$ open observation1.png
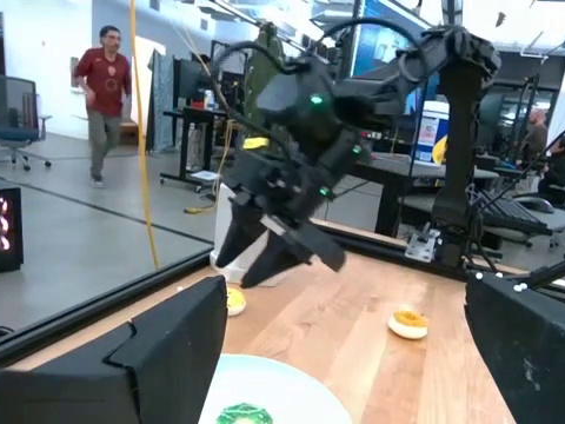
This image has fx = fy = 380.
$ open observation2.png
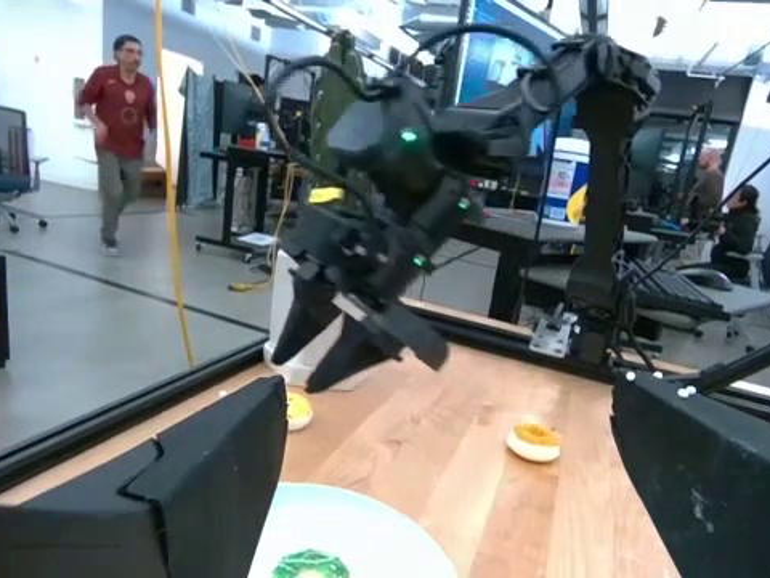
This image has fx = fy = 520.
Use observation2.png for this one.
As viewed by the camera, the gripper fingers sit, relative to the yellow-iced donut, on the left.
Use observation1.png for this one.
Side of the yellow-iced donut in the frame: right.
